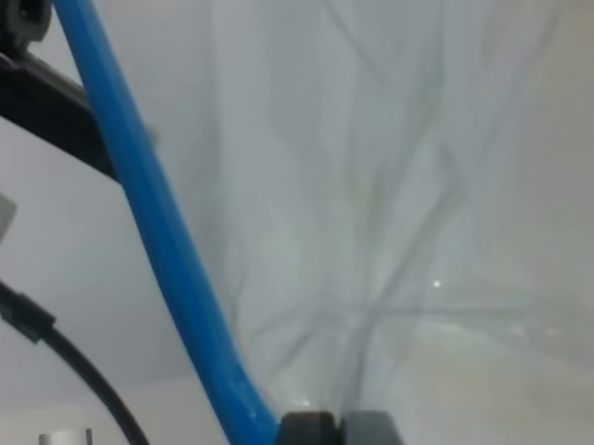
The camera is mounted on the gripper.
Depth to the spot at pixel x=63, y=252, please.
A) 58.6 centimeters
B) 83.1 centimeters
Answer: B) 83.1 centimeters
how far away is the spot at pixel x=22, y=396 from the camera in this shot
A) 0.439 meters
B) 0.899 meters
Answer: B) 0.899 meters
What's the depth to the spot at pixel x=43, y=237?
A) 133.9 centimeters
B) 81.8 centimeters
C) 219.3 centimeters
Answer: B) 81.8 centimeters
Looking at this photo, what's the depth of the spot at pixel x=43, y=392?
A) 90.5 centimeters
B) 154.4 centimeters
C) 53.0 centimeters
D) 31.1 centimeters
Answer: A) 90.5 centimeters
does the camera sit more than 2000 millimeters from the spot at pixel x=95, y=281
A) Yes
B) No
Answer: B) No
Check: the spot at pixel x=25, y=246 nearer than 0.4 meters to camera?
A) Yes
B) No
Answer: B) No
